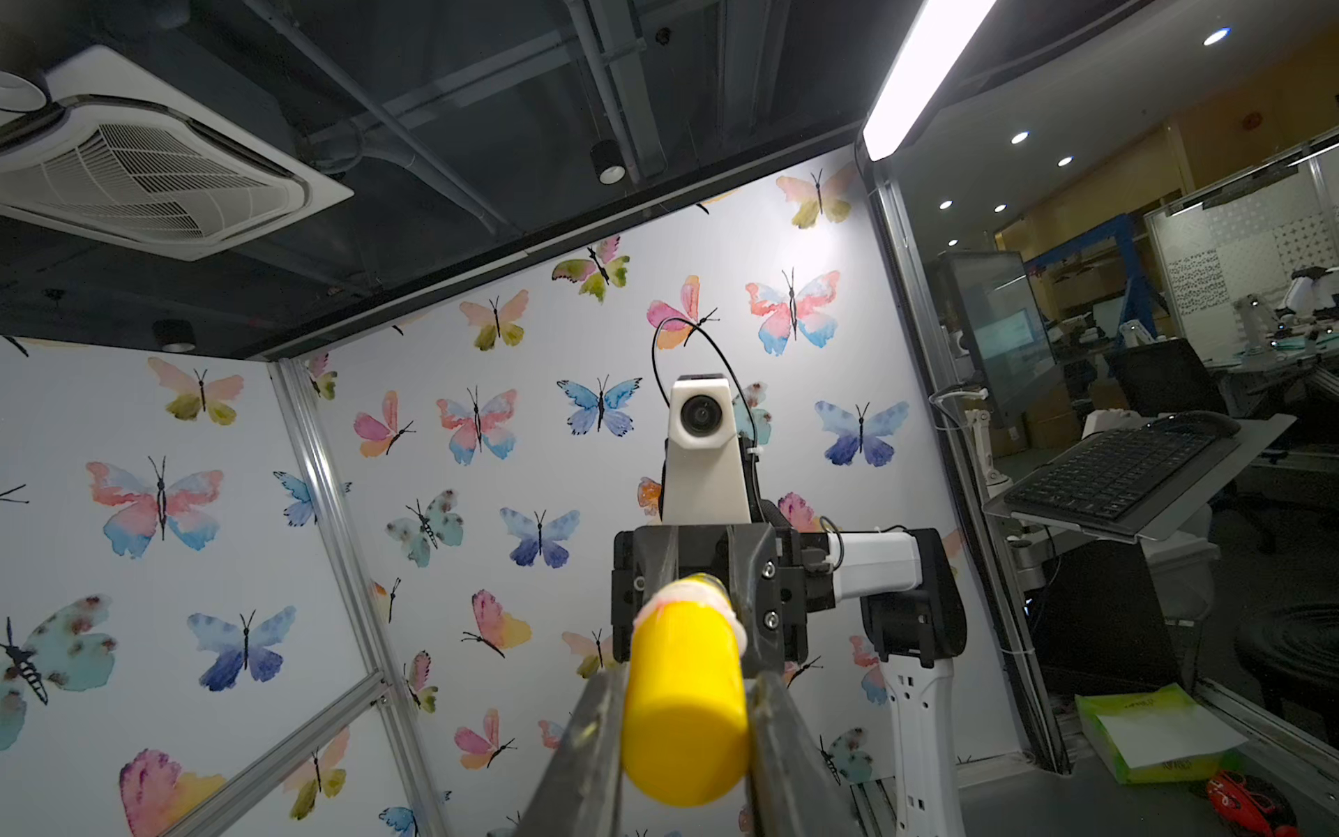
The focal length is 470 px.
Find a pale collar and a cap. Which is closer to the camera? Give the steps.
Pale collar: at (685, 598), depth ≈ 10.3 cm
Cap: at (685, 716), depth ≈ 7.8 cm
Compare the depths: 7.8 < 10.3
Closer: cap
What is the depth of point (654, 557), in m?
0.221
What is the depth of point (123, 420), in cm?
59.1
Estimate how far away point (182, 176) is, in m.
1.694
